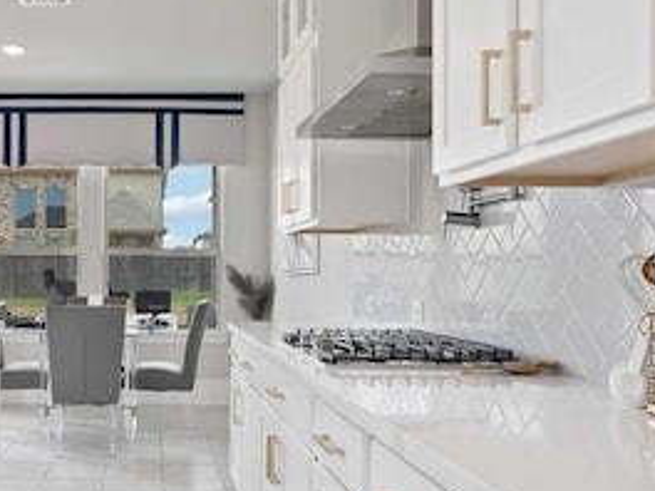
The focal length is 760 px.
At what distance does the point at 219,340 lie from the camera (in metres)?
6.43

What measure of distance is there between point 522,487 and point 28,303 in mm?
5956

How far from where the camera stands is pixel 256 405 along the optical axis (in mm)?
2926

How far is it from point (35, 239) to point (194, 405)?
6.57ft

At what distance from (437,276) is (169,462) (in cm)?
240

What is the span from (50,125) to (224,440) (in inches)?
118

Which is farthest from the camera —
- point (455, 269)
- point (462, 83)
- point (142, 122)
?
point (142, 122)

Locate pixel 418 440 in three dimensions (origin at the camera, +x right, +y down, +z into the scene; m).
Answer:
(0.13, 0.30, 1.20)

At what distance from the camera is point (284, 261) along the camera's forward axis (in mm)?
5952

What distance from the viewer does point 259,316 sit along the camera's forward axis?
636cm

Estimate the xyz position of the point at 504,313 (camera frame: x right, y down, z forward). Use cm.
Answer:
(47, 20, 230)

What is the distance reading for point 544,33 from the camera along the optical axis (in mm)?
1365

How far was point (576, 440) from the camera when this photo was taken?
123cm

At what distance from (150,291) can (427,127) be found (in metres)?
4.22

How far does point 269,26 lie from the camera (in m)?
4.67

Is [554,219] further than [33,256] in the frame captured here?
No

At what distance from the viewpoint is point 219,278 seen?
653cm

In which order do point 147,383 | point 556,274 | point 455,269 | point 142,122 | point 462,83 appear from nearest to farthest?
1. point 462,83
2. point 556,274
3. point 455,269
4. point 147,383
5. point 142,122

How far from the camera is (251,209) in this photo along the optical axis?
655cm

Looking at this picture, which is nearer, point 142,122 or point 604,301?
point 604,301

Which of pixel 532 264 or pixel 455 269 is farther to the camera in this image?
pixel 455 269

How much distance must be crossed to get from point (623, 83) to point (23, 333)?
226 inches

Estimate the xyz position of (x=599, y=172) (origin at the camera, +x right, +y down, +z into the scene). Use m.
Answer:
(0.51, -0.14, 1.68)
